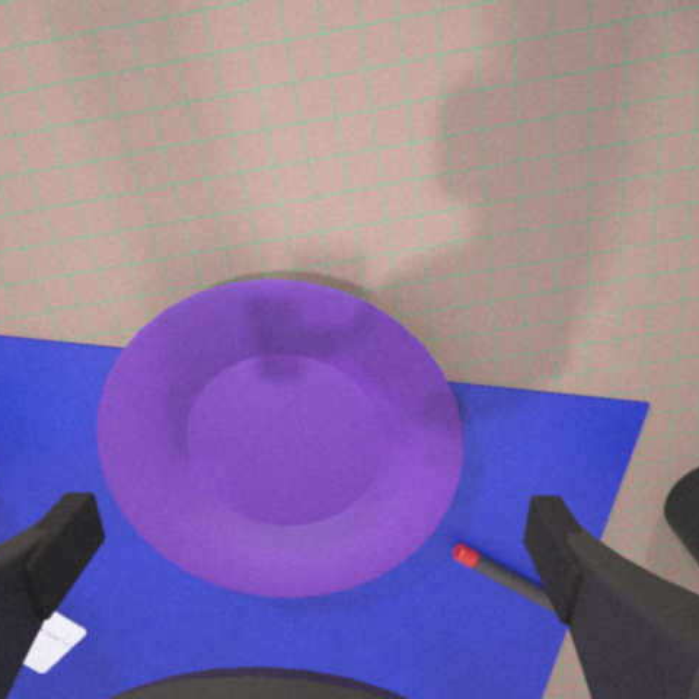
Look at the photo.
TCP approach offset of point (208, 67):
13.8 cm.
the plate near (280, 439) left-right relation to gripper:
Left.
TCP delta to the pen near (503, 575):
Right by 9.7 cm, down by 15.0 cm, forward by 12.0 cm.
in-plane offset from the gripper's centerline to point (208, 67):
Left by 5.3 cm, up by 11.4 cm.
gripper tip distance to point (408, 570):
20.6 cm.
